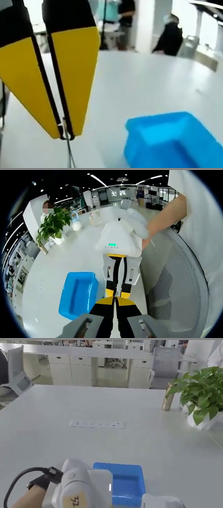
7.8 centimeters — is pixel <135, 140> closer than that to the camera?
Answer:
no
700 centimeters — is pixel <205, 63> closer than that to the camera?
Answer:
yes
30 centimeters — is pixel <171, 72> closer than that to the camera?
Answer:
no
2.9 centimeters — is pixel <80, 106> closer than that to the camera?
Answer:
no
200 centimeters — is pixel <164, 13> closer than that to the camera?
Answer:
no
